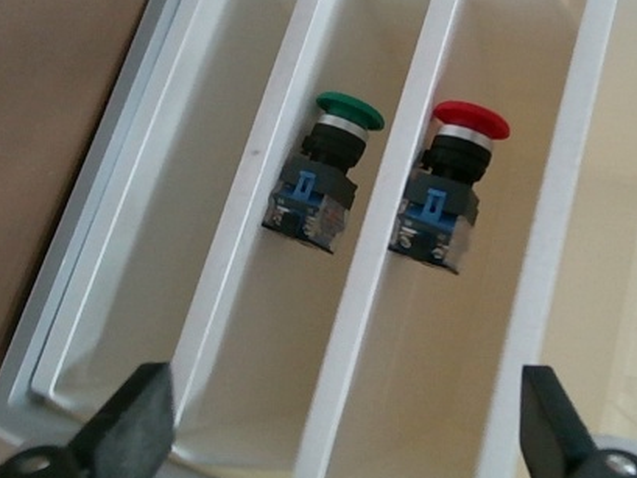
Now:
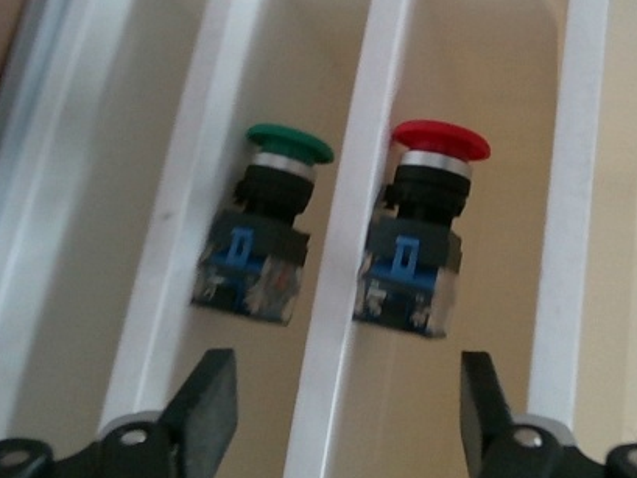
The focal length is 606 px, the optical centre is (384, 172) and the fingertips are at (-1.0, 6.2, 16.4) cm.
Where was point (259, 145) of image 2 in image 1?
[324, 109]
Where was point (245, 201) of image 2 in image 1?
[310, 152]
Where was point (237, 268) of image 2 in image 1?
[301, 202]
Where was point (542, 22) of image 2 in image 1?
[566, 33]
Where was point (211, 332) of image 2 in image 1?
[275, 249]
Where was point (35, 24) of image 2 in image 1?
out of view
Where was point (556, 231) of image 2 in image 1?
[548, 193]
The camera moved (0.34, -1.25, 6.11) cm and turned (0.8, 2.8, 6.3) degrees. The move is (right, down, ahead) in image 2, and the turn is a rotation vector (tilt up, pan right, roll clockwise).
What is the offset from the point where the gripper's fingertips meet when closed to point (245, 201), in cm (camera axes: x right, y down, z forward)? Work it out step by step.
Same point in image 1: (310, 152)
Lens distortion: small
With the camera's turn undone = (310, 152) rotated by (-0.8, -2.8, -6.3) degrees = (279, 170)
Shift in x = 279 − 245 = 34 px
Pixels from centre = 279 − 384 = -105 px
Depth = (focal length × move right − pixels from centre × move ahead) ÷ shift = (606 × 0.34 − (-105) × 6.11) ÷ 34 = (206.04 − (-641.55)) ÷ 34 = 847.59 ÷ 34 = 24.9 cm
Right of the camera = (x − centre x) × depth ÷ focal length = (245 − 384) × 24.9 ÷ 606 = -5.7 cm
Down from the camera = (y − centre y) × depth ÷ focal length = (201 − 172) × 24.9 ÷ 606 = 1.2 cm
From the fingertips = (right, down, depth) − fingertips = (-5.7, 1.2, 24.9) − (-1.0, 6.2, 16.4) = (-4.7, -5.0, 8.5) cm
Would closing now pinch that exact spot? no
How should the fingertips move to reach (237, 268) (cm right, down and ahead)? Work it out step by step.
Same point in image 1: (301, 202)
Lens distortion: small
With the camera's turn undone = (301, 202) rotated by (-0.8, -2.8, -6.3) degrees = (275, 221)
Shift in y = 221 − 268 = -47 px
Pixels from centre = 221 − 172 = 49 px
Depth = (focal length × move down − pixels from centre × move ahead) ÷ shift = (606 × (-1.25) − 49 × 6.11) ÷ (-47) = (-757.5 − 299.39) ÷ (-47) = -1056.89 ÷ (-47) = 22.5 cm
Right of the camera = (x − centre x) × depth ÷ focal length = (237 − 384) × 22.5 ÷ 606 = -5.5 cm
Down from the camera = (y − centre y) × depth ÷ focal length = (268 − 172) × 22.5 ÷ 606 = 3.6 cm
From the fingertips = (right, down, depth) − fingertips = (-5.5, 3.6, 22.5) − (-1.0, 6.2, 16.4) = (-4.5, -2.6, 6.1) cm
Would closing now pinch that exact spot? no
